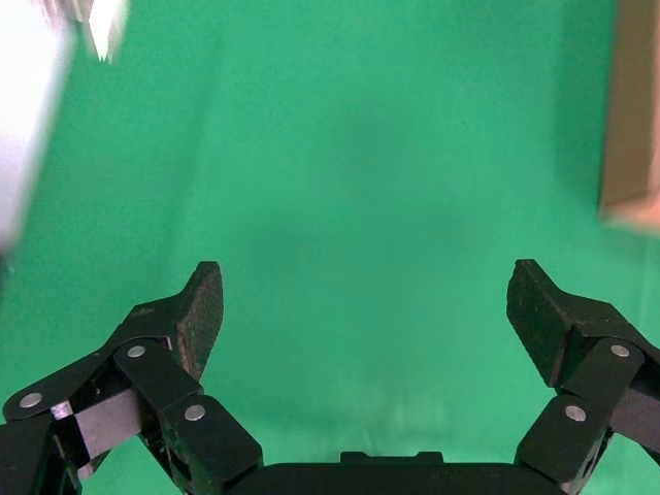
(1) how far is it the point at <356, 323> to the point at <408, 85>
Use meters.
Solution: about 0.163 m
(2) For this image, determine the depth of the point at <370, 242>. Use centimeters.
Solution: about 28.4 cm
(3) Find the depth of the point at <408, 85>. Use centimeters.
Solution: about 30.3 cm
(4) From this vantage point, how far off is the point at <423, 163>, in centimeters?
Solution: about 29.9 cm
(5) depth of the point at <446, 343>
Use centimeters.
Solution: about 28.6 cm
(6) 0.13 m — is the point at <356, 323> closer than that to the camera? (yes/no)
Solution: no
